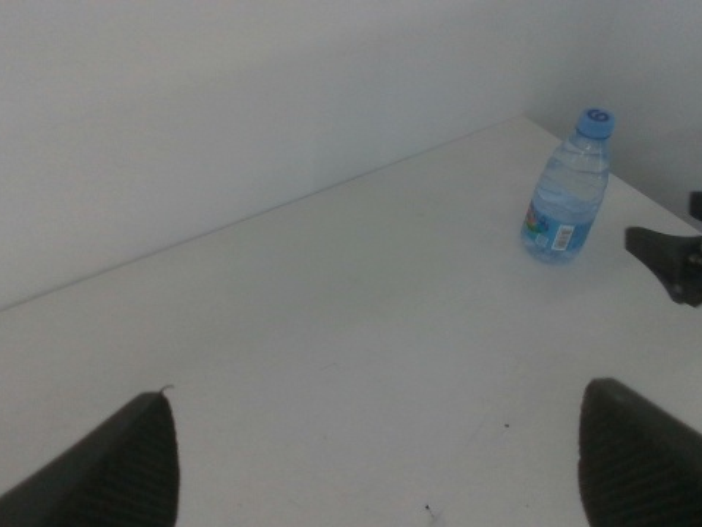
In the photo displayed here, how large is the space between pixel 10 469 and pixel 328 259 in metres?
0.343

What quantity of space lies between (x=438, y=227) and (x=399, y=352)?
18.6 centimetres

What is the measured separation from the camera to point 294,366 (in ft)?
1.967

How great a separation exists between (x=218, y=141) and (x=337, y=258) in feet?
0.563

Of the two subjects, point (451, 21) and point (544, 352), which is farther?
point (451, 21)

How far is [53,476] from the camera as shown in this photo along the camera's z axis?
0.087 m

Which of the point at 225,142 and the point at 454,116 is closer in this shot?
the point at 225,142

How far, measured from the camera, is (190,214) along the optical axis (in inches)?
26.69

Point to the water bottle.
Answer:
(565, 191)

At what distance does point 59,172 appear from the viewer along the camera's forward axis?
22.24 inches

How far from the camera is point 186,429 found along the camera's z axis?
1.797ft

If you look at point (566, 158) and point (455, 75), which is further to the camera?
point (455, 75)

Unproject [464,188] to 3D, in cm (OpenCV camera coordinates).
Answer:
(13.7, -9.1, 79.7)

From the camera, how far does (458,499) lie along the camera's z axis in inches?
20.05

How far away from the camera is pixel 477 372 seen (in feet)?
1.959

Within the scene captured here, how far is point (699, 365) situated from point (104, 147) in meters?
0.566

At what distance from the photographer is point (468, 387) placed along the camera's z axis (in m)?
0.585

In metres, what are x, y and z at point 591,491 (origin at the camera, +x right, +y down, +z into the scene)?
(0.041, 0.039, 0.114)
